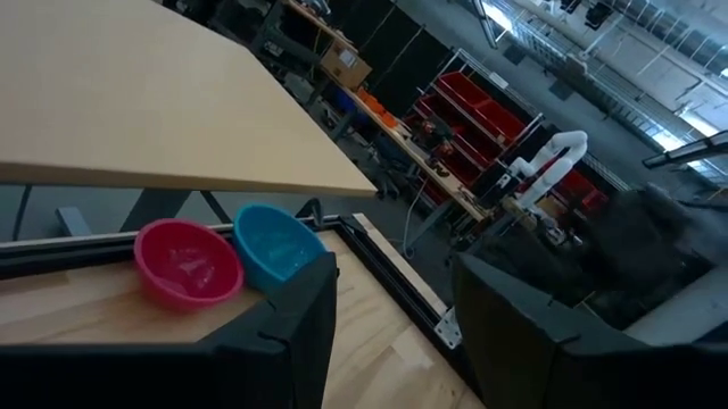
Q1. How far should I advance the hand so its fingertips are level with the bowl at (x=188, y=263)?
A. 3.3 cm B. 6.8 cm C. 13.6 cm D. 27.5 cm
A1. D. 27.5 cm

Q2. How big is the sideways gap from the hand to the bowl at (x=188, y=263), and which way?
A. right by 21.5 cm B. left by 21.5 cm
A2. B. left by 21.5 cm

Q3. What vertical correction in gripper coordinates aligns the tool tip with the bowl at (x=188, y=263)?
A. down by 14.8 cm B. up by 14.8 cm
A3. A. down by 14.8 cm

